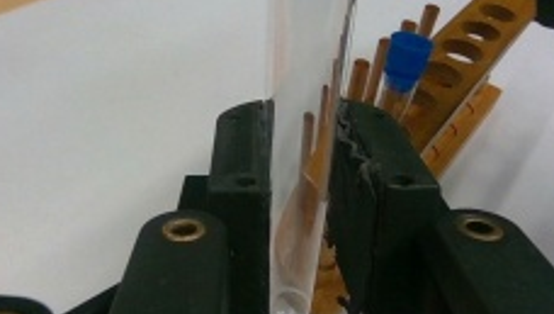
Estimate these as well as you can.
Looking at this photo, what's the depth of the wooden rack seen at 465,45?
(A) 11.3 inches (B) 23.9 inches
(A) 11.3 inches
Given the point at 64,171 and the point at 256,47, return the one closer to the camera.
(A) the point at 64,171 (B) the point at 256,47
(A) the point at 64,171
depth from camera for the point at 83,164
(A) 7.8 inches (B) 5.1 inches (C) 11.9 inches (D) 3.4 inches
(C) 11.9 inches
